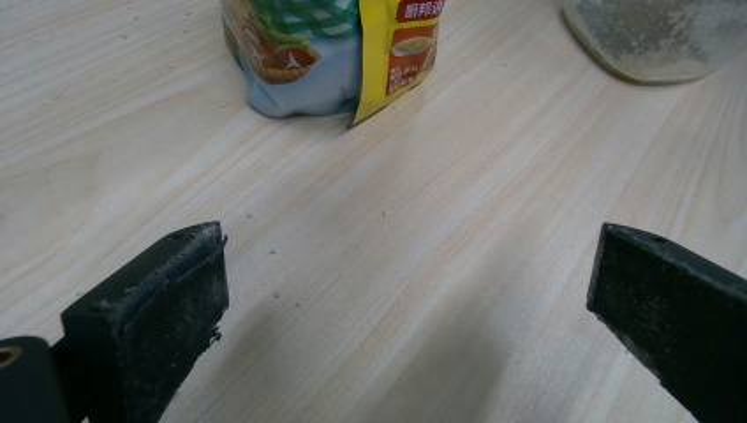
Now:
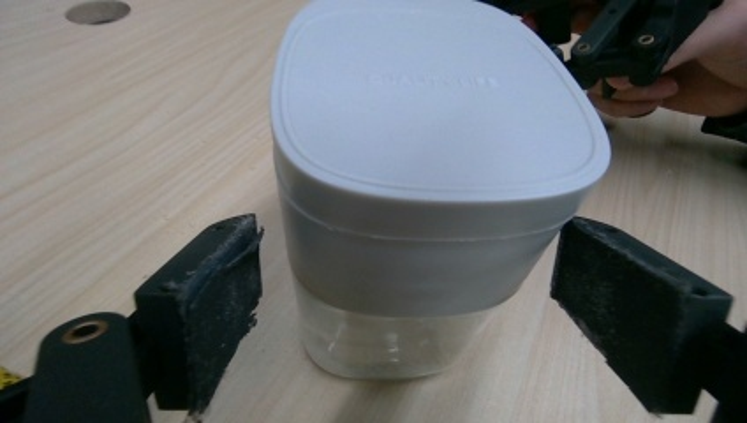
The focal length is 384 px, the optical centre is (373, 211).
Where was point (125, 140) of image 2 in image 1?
out of view
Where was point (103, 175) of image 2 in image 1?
out of view
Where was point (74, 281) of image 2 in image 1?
out of view
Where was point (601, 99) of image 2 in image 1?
out of view
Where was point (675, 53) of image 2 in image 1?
out of view
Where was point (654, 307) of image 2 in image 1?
on the gripper
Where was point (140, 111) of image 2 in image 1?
out of view
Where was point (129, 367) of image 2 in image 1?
on the gripper
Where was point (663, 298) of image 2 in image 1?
on the gripper
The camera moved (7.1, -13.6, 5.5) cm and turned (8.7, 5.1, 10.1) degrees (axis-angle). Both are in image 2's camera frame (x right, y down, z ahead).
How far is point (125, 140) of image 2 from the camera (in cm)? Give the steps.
Match in image 1: out of view, so can't triangulate
Estimated depth ≈ 23.1 cm
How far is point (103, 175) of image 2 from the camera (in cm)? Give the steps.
Match in image 1: out of view, so can't triangulate
Estimated depth ≈ 21.2 cm
